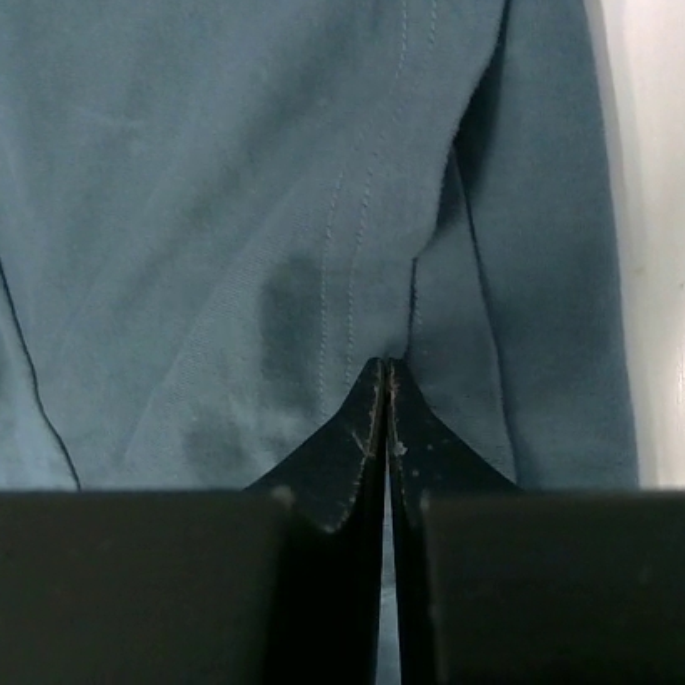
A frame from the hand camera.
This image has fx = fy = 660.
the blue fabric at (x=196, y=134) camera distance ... 15.6 centimetres
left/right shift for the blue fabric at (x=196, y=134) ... left 4.5 centimetres
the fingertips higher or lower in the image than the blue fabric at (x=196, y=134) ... lower
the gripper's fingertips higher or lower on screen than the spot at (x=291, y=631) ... higher
